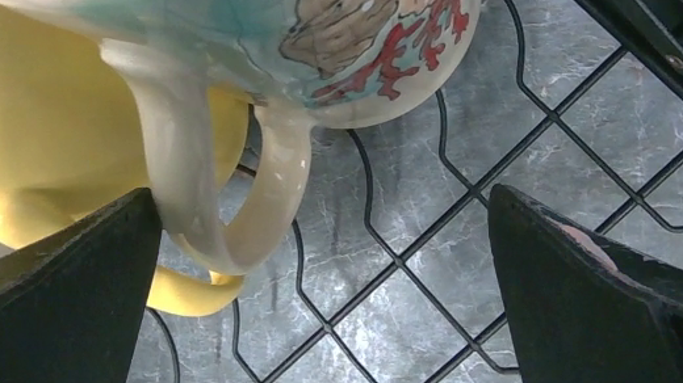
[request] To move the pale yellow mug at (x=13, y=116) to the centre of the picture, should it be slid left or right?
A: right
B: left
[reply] A
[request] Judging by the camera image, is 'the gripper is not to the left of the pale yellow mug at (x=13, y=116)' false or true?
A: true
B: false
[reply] A
